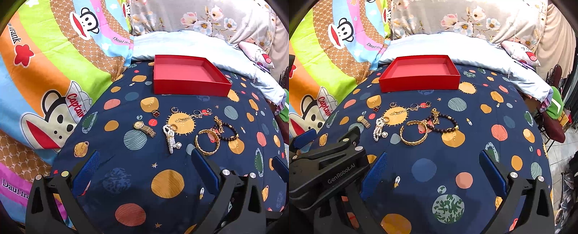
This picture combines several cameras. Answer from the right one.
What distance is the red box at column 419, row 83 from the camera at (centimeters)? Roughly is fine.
31 centimeters.
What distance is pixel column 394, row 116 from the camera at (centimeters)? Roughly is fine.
26 centimeters.
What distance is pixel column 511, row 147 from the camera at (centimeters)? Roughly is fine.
20 centimeters.
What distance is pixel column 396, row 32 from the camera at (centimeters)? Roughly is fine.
91 centimeters.
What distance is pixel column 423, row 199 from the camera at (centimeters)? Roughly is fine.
14 centimeters.
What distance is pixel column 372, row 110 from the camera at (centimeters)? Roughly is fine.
27 centimeters.
